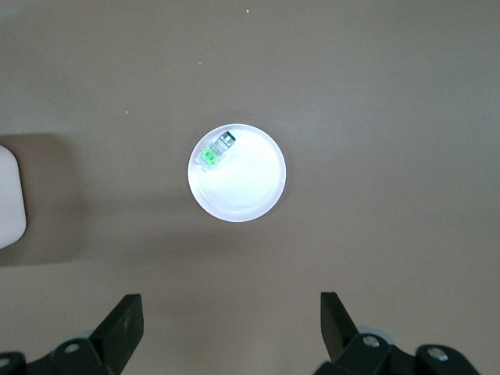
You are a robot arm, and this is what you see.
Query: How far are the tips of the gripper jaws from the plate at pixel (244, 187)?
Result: Approximately 0.426m.
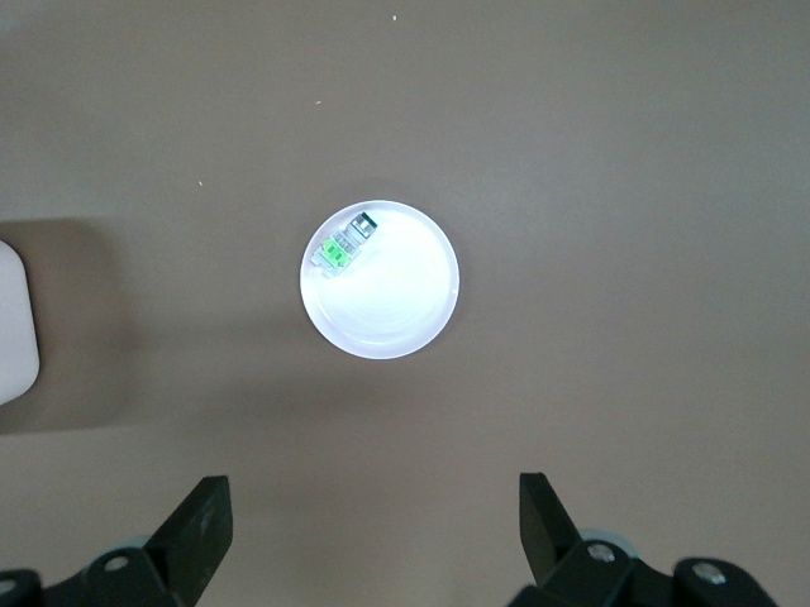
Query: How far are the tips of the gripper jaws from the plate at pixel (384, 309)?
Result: Approximately 0.426m.
